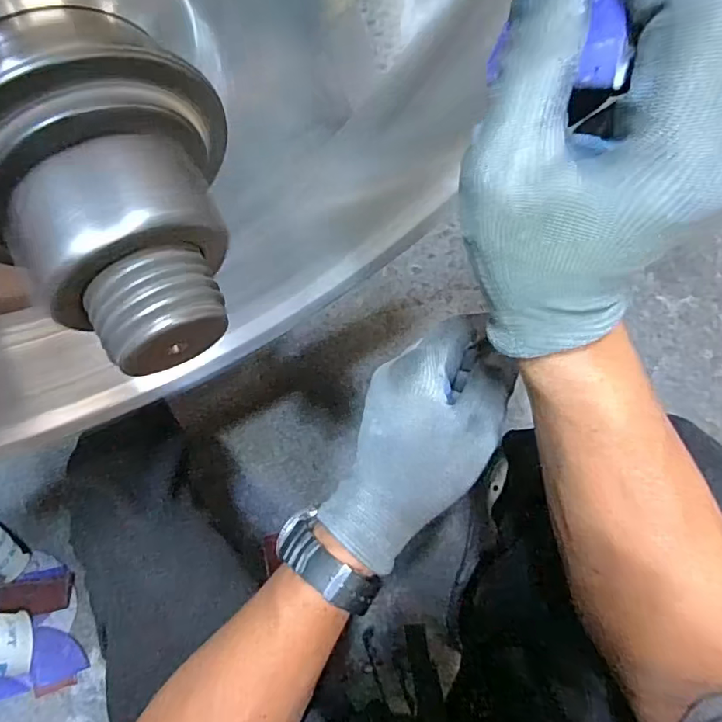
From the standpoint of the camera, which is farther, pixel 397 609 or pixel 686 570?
pixel 397 609

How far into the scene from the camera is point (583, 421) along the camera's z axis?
0.843ft

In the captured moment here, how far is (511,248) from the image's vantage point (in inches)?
8.25

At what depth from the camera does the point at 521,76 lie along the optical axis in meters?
0.18

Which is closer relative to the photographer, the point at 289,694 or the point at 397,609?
the point at 289,694

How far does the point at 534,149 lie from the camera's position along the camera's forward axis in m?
0.19

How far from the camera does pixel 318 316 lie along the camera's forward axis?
85.7cm

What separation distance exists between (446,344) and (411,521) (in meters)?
0.11

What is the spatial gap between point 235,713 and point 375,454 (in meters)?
0.16

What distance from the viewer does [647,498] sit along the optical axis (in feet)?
0.89

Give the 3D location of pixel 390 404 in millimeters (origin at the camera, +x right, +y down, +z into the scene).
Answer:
(14, 24, 331)

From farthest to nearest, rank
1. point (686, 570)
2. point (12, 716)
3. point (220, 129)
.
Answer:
point (12, 716), point (686, 570), point (220, 129)

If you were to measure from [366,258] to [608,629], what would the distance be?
0.26 metres

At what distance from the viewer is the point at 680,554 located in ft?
0.93

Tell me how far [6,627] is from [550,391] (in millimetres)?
792

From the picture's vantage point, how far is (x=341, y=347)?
86.7 centimetres

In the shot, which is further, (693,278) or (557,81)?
(693,278)

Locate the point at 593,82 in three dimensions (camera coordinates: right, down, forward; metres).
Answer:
(0.076, -0.094, 0.187)

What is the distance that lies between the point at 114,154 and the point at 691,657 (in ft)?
1.10

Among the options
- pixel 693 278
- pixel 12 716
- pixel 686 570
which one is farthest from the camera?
pixel 693 278

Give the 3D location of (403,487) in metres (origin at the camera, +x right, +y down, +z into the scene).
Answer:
(0.020, 0.070, 0.316)

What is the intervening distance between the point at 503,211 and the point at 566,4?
0.216ft

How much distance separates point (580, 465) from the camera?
0.27 m
